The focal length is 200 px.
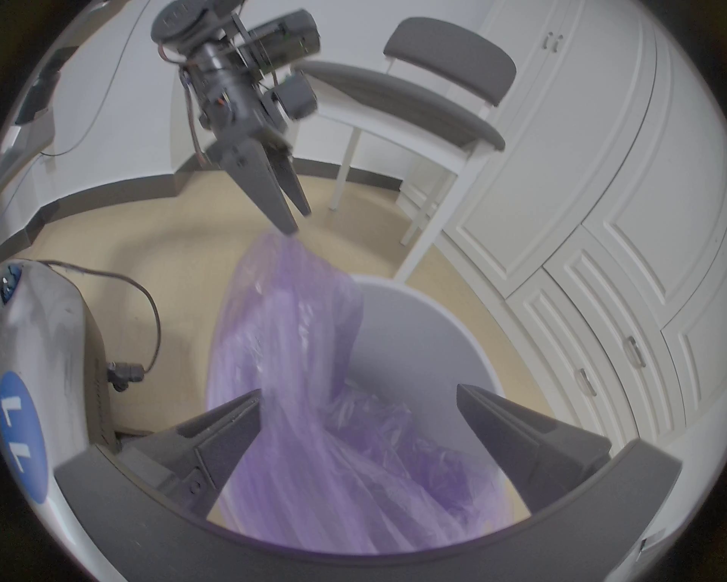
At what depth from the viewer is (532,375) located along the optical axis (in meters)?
0.53

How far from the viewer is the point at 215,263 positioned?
40.2 centimetres

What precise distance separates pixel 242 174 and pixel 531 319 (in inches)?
31.32

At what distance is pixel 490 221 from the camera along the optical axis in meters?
0.63

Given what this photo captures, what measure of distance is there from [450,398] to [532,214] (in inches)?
25.95

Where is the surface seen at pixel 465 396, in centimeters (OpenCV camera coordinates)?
(4.9, 5.0, 8.1)

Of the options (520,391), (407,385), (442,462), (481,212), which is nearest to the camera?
(442,462)

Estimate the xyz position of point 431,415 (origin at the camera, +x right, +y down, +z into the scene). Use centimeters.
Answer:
(8.1, 14.5, 20.1)

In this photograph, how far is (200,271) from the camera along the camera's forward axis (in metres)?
0.37

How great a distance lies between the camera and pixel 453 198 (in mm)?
292

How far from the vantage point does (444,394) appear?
0.642ft

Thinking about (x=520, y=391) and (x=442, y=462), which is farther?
(x=520, y=391)

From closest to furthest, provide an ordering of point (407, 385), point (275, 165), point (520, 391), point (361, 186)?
point (275, 165) → point (407, 385) → point (520, 391) → point (361, 186)

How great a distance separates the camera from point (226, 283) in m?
0.38

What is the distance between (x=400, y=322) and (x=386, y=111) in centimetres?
31.4

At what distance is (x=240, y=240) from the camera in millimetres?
480

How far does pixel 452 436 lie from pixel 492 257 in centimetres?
67.7

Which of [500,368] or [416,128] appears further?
[500,368]

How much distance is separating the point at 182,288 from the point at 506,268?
942 millimetres

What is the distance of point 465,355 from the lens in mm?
185

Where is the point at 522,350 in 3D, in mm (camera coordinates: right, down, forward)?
(574, 212, 572)

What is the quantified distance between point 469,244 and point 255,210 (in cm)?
81.1
